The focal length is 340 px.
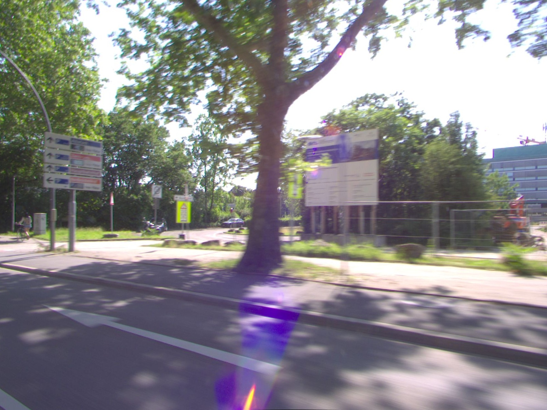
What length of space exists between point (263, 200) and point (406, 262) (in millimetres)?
4665

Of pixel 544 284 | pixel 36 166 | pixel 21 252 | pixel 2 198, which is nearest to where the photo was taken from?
pixel 544 284

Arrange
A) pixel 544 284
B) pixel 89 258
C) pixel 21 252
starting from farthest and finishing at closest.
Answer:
pixel 21 252, pixel 89 258, pixel 544 284

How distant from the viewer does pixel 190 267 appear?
9.63 metres

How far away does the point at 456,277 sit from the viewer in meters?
7.61

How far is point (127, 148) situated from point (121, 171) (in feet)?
28.9

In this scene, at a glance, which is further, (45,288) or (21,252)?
(21,252)

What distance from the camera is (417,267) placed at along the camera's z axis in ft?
30.4

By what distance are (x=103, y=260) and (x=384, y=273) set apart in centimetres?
887

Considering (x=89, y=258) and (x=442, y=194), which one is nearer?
(x=89, y=258)

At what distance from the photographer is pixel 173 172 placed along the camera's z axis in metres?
42.4

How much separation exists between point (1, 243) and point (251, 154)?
16762 millimetres

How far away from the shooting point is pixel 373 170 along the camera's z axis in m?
19.2

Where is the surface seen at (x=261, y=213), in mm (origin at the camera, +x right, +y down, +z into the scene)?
(-295, 212, 8755)

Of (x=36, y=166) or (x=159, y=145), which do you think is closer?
(x=36, y=166)

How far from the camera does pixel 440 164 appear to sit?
1942 cm

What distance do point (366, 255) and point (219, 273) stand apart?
15.8 ft

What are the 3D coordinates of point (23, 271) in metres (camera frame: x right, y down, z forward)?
(-7.34, 1.88, 10.38)

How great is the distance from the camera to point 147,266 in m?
10.0

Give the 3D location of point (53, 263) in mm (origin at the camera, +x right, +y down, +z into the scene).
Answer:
(-6864, 1768, 10972)

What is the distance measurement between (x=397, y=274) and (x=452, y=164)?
15698mm

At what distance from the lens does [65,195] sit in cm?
3394

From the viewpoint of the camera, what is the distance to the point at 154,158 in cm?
4121
